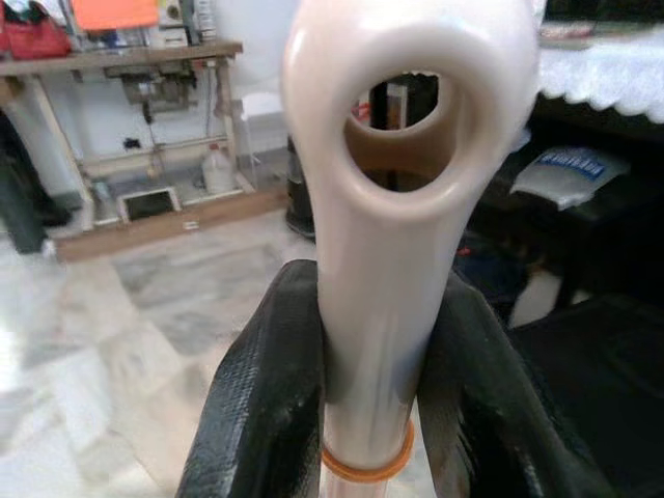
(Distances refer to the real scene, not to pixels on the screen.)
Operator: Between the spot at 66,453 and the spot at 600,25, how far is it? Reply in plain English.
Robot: 160.3 centimetres or so.
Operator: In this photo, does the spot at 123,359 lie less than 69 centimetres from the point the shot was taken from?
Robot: Nope.
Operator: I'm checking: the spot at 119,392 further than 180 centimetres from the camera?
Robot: Nope.
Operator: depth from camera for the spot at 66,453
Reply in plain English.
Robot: 94.8 centimetres from the camera.
